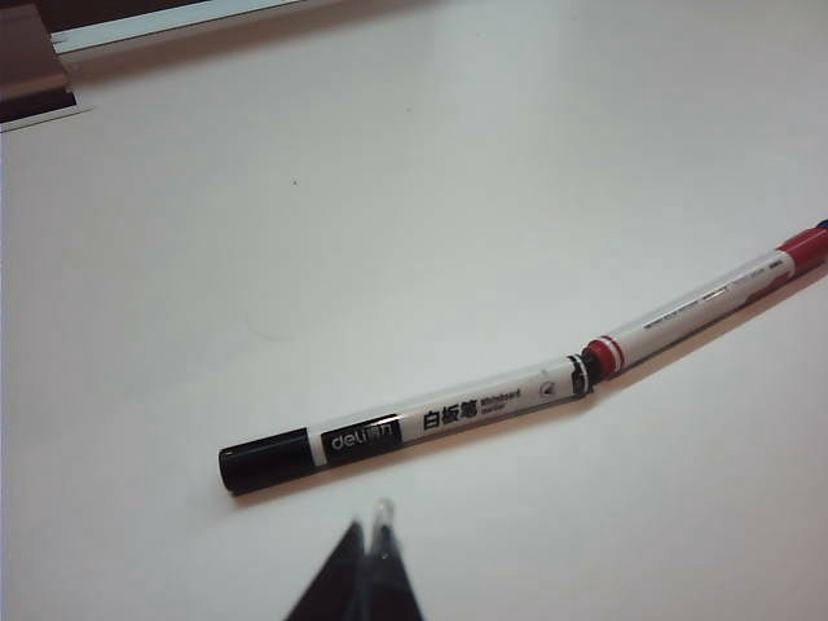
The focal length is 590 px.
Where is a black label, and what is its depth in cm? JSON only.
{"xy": [366, 439], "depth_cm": 21.1}
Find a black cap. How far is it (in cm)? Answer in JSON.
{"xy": [256, 465], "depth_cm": 20.5}
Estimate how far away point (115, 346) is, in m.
0.268
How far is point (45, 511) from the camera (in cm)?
20.8
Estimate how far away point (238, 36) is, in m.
0.567
